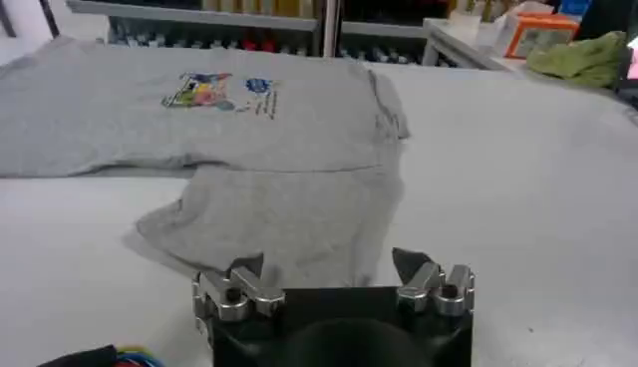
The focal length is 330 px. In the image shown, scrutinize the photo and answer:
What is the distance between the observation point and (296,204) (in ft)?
0.930

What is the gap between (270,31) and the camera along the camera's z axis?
56.50 inches

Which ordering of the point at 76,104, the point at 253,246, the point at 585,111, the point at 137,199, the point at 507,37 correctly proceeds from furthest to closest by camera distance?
the point at 507,37 > the point at 585,111 > the point at 76,104 > the point at 137,199 > the point at 253,246

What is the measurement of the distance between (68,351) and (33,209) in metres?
0.143

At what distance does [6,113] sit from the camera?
37.3 centimetres

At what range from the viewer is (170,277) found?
0.220 meters

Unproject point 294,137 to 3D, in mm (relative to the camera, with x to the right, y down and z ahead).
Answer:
(-33, -60, 380)

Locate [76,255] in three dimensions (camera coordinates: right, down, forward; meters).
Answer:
(-0.172, 0.046, 0.228)

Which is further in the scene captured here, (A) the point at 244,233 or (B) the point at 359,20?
(B) the point at 359,20

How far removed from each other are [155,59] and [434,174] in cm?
49.8

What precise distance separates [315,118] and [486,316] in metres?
0.298

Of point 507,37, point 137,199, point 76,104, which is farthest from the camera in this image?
point 507,37

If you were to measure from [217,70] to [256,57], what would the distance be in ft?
0.318

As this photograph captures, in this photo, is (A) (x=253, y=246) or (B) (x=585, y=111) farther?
(B) (x=585, y=111)

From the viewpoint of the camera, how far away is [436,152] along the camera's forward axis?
1.282ft

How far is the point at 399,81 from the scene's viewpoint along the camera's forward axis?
583 mm

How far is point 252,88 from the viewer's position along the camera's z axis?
19.50 inches

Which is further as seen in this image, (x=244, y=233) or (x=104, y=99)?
(x=104, y=99)

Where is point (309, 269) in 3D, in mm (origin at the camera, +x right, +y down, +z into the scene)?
(-10, 57, 233)

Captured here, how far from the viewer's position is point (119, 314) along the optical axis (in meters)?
0.196

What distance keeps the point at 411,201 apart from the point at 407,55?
4.420ft

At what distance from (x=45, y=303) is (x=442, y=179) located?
0.338 metres

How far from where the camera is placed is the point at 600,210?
0.325m
